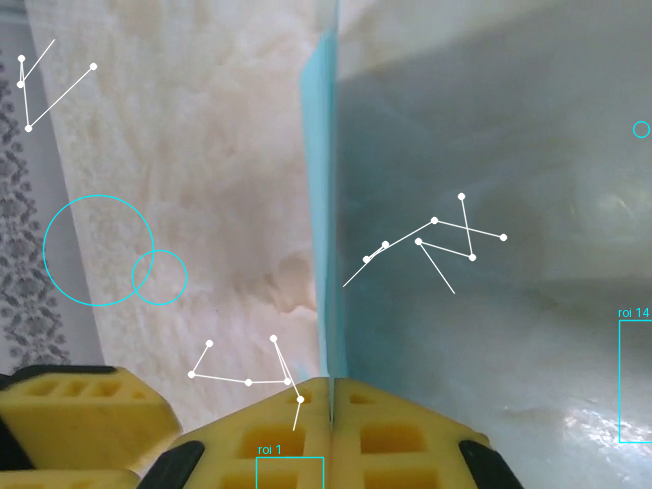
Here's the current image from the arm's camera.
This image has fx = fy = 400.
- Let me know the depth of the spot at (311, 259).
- 17.3 centimeters
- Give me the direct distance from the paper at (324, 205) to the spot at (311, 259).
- 2.6 centimeters
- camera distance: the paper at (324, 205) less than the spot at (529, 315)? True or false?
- false
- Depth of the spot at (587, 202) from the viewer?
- 9.2 centimeters
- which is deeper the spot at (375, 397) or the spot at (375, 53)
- the spot at (375, 53)
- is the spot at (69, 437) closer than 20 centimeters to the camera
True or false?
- true
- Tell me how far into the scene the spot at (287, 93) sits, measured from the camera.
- 16.5 centimeters
